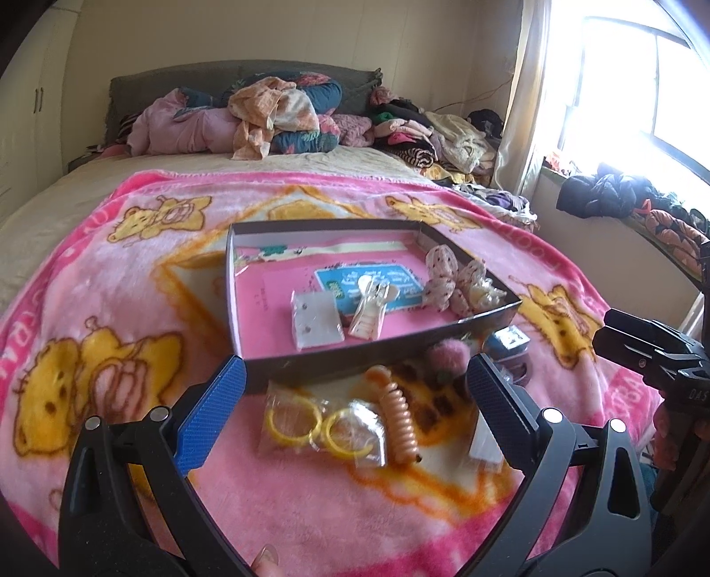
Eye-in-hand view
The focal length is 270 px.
Distance of the surface at 360,78 from camera < 100 cm? -> No.
I need to know which of the surface at 282,333 and the surface at 464,74 is farther from the camera. -> surface at 464,74
how far is it the surface at 246,304 to the surface at 325,120
Report lengths in cm. Just the number. -> 113.7
Am I right that the surface at 424,338 is closer to the camera than the surface at 268,134, or not? -> Yes.
What's the camera depth reading for the surface at 246,304? Report lengths in cm. Just the number. -> 25.8
the depth at the surface at 325,120? Report lengths in cm. Just the number. -> 109.7
